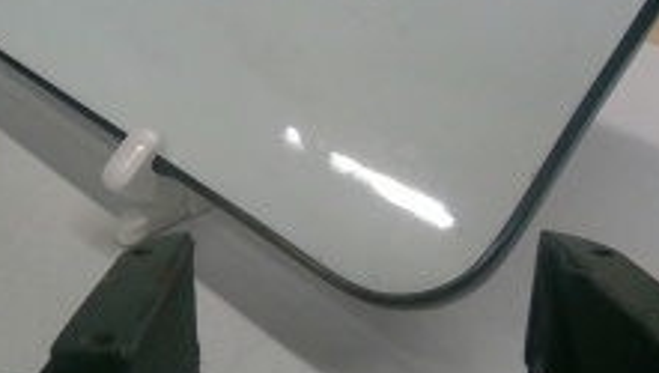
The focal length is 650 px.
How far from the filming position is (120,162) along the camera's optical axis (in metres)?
0.201

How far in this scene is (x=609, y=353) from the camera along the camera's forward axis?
0.080 metres

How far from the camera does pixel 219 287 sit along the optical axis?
0.206 m

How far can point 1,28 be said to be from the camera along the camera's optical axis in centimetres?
25.7

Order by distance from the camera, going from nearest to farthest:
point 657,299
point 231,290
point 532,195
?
point 657,299
point 532,195
point 231,290

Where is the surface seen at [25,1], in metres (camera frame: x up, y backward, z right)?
(0.072, -0.256, -0.119)

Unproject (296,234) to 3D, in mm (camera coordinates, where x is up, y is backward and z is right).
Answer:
(-14, -181, -9)

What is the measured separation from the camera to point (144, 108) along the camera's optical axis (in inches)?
8.49

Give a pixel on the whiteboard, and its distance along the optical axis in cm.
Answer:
(347, 34), 19.6 cm

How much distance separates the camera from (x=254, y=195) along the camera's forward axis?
0.623 ft

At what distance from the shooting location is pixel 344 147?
18.5 cm

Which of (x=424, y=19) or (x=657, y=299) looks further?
(x=424, y=19)

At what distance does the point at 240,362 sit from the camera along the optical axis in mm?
184

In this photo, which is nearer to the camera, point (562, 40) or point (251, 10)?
point (562, 40)

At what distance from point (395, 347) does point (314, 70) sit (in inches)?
3.41

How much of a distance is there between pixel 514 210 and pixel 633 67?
0.249 meters

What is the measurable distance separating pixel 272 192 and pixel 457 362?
0.245ft

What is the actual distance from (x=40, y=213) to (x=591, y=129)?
24.3 cm
